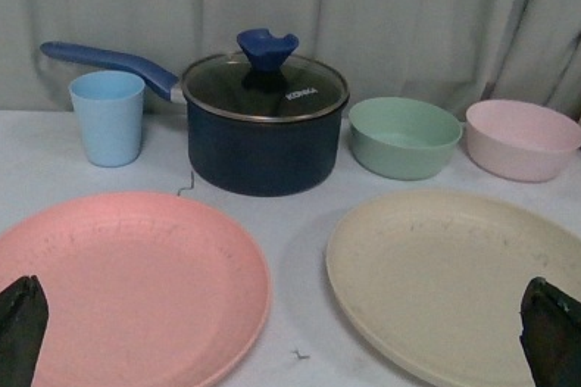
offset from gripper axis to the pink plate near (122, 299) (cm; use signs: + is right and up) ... (-8.1, -25.0)
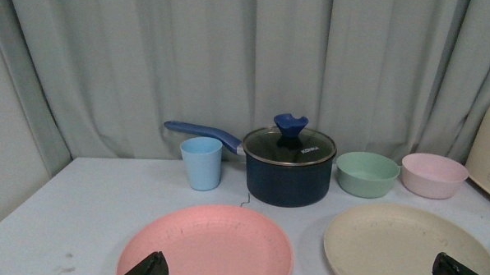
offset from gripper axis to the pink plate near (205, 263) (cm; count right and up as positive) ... (-8.7, -24.9)
